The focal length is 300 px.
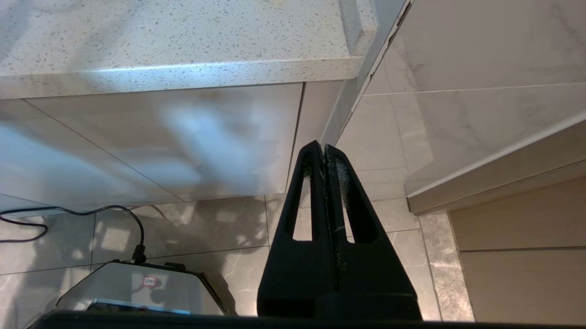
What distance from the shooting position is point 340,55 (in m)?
0.297

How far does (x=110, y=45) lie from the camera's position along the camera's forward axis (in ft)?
0.877

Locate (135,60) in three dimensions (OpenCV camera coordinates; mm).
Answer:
(-141, -92, 265)

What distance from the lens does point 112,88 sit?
0.292m

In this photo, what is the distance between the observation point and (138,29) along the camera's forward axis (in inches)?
10.89

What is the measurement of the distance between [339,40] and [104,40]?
0.737ft

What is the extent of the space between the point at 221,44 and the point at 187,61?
3.7cm

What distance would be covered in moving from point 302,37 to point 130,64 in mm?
164

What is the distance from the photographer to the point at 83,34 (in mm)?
268

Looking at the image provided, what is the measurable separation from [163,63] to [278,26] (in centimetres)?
11.8

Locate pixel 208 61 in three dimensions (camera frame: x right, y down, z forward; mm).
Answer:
(-77, -94, 274)

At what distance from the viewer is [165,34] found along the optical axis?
279 millimetres

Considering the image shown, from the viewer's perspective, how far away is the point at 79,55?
0.261m

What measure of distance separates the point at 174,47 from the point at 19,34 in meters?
0.132

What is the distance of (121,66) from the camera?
262 millimetres

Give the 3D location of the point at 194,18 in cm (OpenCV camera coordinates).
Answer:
(-9.5, -14.2, 29.0)

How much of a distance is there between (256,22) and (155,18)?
9.7 centimetres

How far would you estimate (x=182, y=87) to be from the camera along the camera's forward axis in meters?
0.307
